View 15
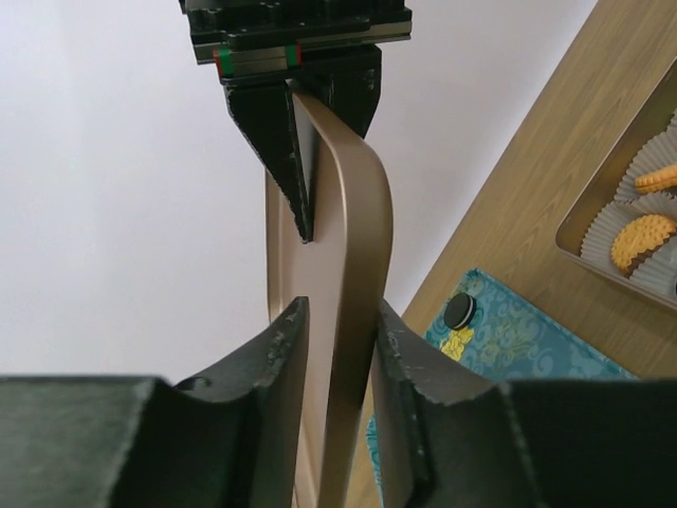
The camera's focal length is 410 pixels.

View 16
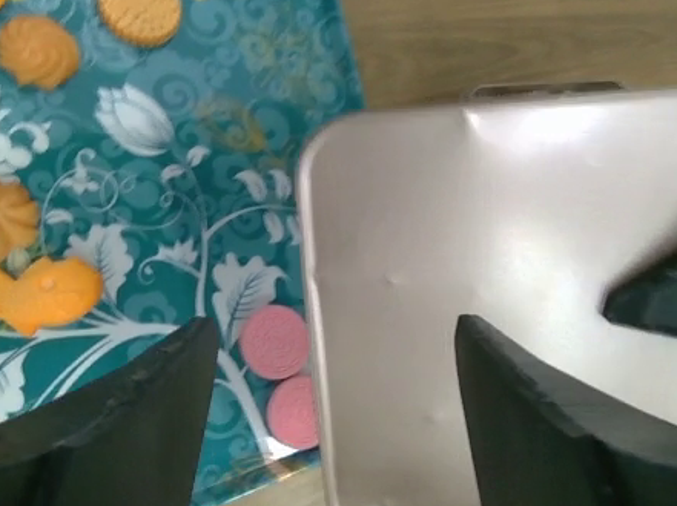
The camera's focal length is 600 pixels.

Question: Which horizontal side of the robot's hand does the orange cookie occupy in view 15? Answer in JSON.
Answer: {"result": "right"}

